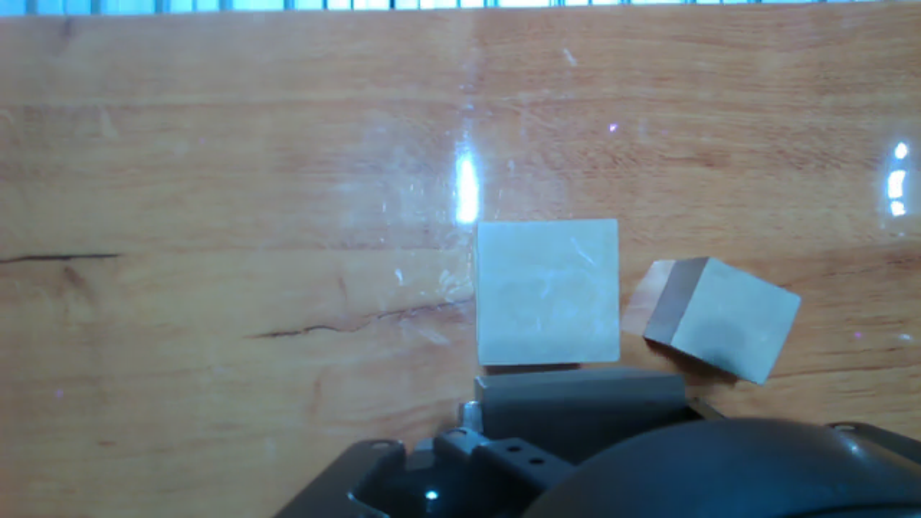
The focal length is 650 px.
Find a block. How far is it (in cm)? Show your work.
Position in the image: (549, 288)
Edge pixels: (477, 293), (618, 291)
Size in pixels = √((618 - 477)² + (293 - 291)²) = 141 px
Actual size ≈ 5.7 cm
Depth = focal length · actual size / size in pixels = 650 · 5.7 / 141 = 26.3 cm
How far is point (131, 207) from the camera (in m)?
0.444
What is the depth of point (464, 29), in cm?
44.7
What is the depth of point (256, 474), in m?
0.439
